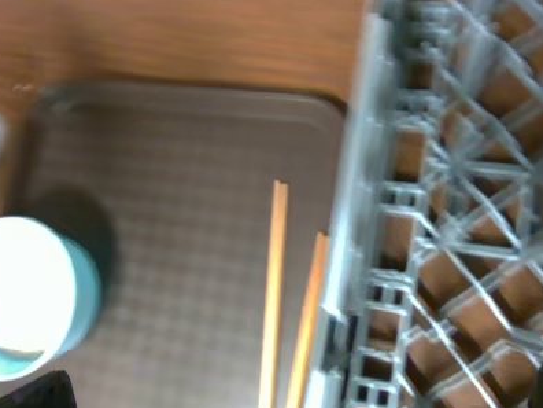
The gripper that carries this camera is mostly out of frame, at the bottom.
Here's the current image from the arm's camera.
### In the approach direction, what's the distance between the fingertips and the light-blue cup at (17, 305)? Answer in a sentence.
Looking down the gripper's axis, the fingertips are behind the light-blue cup at (17, 305) by 9.1 inches.

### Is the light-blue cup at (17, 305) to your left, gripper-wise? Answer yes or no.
yes

